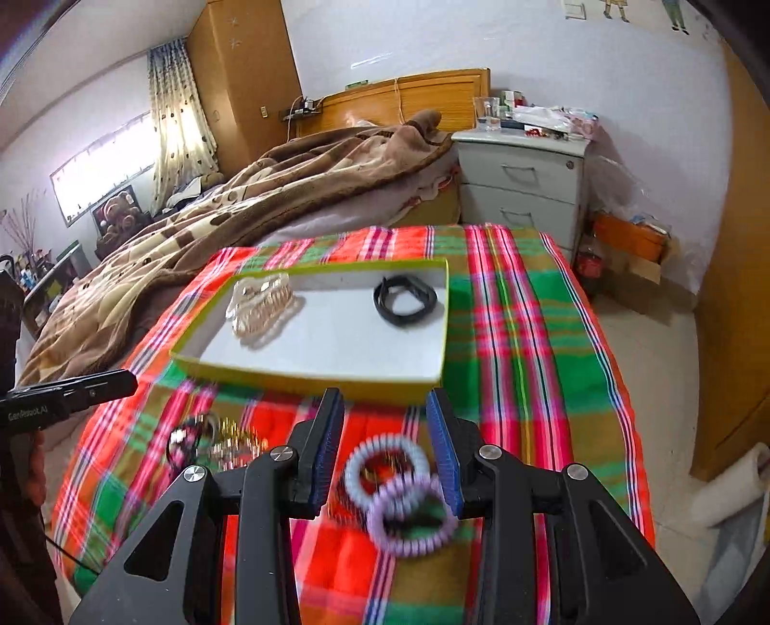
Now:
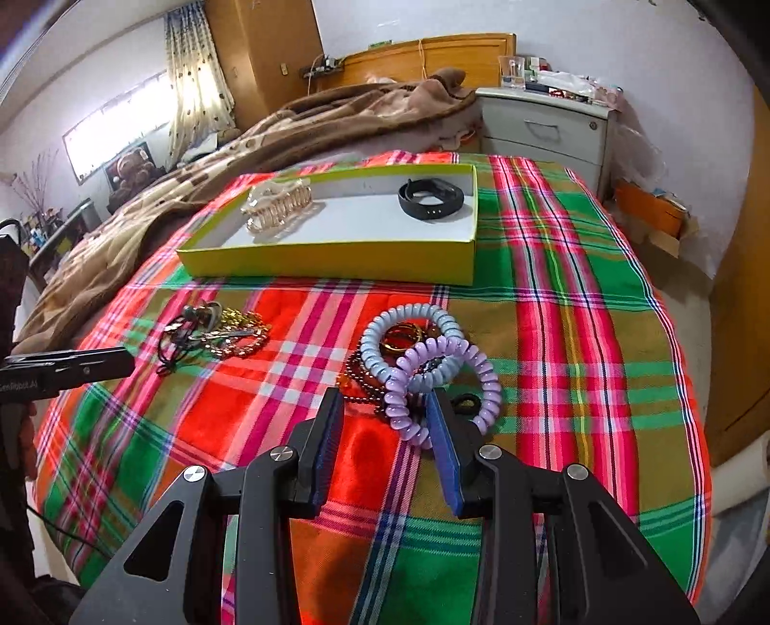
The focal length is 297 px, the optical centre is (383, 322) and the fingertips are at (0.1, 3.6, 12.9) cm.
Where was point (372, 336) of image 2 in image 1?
[353, 467]
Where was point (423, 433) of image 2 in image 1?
[398, 545]
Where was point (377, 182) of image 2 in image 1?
[353, 278]
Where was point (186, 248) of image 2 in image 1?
[176, 350]
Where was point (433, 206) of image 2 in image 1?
[406, 316]
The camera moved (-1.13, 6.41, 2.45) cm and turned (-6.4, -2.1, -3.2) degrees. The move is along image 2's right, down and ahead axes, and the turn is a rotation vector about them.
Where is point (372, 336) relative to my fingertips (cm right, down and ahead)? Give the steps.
Same point in image 1: (353, 467)
Lens distortion: too large to triangulate
Depth by eye ≈ 15.0 cm
Right of the camera = (x - centre x) * depth / focal length = (372 - 383) * 15.0 / 297 = -0.6 cm
Down from the camera = (y - centre y) * depth / focal length = (336 - 322) * 15.0 / 297 = 0.7 cm
Offset = (right, down, depth) - fingertips = (-0.6, 0.7, 15.0) - (0.1, 3.6, 12.9) = (-0.7, -2.9, 2.1) cm
Between the fingers? no
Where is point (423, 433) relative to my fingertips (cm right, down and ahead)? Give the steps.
Same point in image 1: (398, 545)
Lens distortion: too large to triangulate
Depth by eye ≈ 12.0 cm
Right of the camera ≈ 1.7 cm
Down from the camera ≈ 4.7 cm
Offset = (right, down, depth) - fingertips = (1.7, 4.7, 12.0) - (0.1, 3.6, 12.9) = (1.6, 1.1, -0.9) cm
Between the fingers? yes
